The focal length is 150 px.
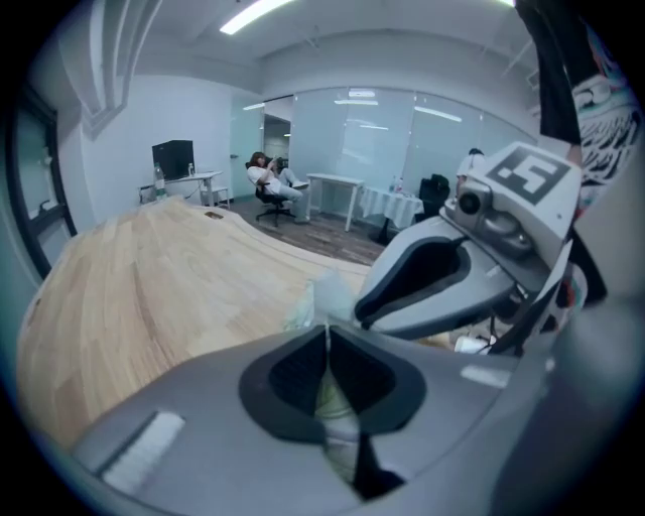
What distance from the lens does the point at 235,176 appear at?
282.3cm

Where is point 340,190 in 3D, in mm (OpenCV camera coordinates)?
(302, -1199, 2790)

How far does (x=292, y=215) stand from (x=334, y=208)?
94.2cm

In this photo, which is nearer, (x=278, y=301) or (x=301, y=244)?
(x=278, y=301)

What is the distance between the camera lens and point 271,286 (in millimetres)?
234

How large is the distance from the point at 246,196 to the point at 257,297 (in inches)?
148.65

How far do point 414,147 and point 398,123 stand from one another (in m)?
0.476

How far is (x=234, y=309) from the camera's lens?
0.609 feet

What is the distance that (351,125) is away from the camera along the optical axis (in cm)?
216.6

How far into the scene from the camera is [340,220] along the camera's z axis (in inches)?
110.53

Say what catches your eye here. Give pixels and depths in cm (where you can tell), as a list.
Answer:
- wet wipe (325, 295)
- office chair (273, 199): 214.4 cm

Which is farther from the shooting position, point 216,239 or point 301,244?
point 301,244

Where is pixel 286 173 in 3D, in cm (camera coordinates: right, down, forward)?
(-60.9, -128.6, 225.8)

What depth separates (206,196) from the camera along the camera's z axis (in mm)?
2379

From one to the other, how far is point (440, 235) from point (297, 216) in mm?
2408

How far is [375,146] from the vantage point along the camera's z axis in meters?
2.171

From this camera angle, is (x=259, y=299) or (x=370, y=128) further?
(x=370, y=128)

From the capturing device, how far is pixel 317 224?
250.7 cm
